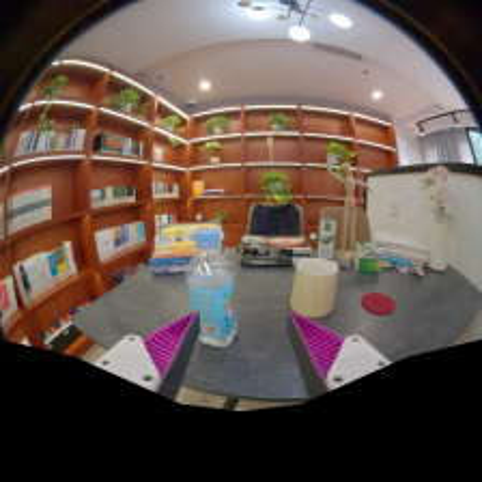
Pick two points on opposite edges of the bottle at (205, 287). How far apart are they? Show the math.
Actual span ≈ 5.5 cm
Edges: (188, 288), (233, 286)
Span in pixels = √((233 − 188)² + (288 − 286)²) = 45 px
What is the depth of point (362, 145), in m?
2.058
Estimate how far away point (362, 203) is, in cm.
212.8
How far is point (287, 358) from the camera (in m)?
0.212
